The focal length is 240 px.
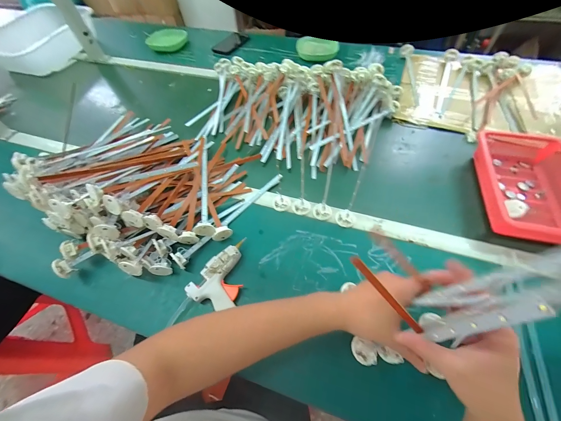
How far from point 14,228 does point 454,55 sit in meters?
1.42

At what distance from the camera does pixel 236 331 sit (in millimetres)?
283

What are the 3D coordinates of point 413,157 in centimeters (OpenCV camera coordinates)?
(34.1, -13.4, 60.6)

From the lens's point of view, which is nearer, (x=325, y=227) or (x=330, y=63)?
(x=325, y=227)

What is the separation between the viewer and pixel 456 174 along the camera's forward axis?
57.1cm

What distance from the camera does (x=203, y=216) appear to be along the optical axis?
0.48 metres

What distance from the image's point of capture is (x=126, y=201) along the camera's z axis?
0.44 meters

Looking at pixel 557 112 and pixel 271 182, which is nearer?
pixel 271 182

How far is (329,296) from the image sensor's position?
0.29 m

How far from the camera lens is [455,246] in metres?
0.45

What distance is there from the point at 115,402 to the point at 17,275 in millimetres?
657

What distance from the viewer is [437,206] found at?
1.886 ft

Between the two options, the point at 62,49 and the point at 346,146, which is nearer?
the point at 346,146

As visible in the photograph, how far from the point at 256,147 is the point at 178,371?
0.53 m

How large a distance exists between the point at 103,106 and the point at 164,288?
0.82 m

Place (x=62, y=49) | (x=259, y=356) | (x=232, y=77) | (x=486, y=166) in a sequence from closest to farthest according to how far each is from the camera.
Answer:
1. (x=259, y=356)
2. (x=486, y=166)
3. (x=232, y=77)
4. (x=62, y=49)

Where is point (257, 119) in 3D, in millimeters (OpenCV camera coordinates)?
(-68, -263, 688)

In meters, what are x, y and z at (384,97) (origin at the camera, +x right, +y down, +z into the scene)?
(0.286, -0.307, 0.650)

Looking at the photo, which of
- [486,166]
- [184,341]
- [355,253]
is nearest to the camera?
[184,341]

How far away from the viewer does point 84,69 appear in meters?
1.07

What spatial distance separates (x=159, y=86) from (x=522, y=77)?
1.20m

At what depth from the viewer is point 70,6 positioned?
84.9 cm

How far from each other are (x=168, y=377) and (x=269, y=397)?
1.242 ft
